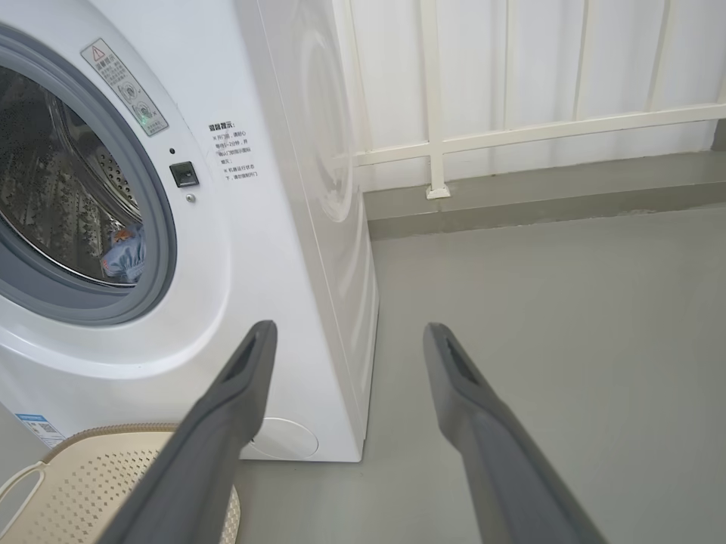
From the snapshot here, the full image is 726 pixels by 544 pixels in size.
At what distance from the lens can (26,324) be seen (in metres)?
0.459

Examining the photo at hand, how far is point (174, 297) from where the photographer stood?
0.409m

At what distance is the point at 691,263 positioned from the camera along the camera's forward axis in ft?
2.544

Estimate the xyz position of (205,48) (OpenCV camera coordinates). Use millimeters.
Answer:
(-112, -160, 253)

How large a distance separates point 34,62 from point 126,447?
0.496 meters

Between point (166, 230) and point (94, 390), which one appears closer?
point (166, 230)

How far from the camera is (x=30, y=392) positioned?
0.510 metres

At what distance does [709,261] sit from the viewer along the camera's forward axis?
2.536ft

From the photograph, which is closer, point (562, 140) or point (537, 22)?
point (537, 22)

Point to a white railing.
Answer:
[573, 120]

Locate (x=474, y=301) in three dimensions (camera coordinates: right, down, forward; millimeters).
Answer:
(233, 62, 797)

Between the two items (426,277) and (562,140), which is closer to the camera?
(426,277)

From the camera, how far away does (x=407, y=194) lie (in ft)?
3.772

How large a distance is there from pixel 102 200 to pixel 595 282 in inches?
36.67

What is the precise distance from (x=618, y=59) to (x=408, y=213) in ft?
2.042

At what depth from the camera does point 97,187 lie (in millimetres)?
572

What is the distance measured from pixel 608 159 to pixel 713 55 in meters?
0.316

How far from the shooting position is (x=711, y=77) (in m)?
0.922
